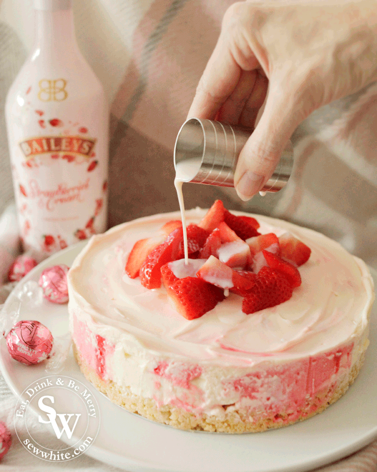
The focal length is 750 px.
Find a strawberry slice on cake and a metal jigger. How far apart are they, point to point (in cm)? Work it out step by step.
Strawberry slice on cake: at (190, 294), depth ~ 46.2 cm
Metal jigger: at (220, 154), depth ~ 45.5 cm
Difference in the image plane ~ 8.7 cm
Depth difference = 46.2 - 45.5 = 0.7 cm
Distance = sqrt(difference in the image plane**2 + depth difference**2) = sqrt(8.7**2 + 0.7**2) = 8.7 cm
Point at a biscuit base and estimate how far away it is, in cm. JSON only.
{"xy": [204, 419], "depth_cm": 44.7}
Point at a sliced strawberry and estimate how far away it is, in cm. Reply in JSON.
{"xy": [225, 276], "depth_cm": 47.0}
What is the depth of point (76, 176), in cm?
61.3
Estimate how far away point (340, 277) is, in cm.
51.9
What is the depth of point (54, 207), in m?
0.62
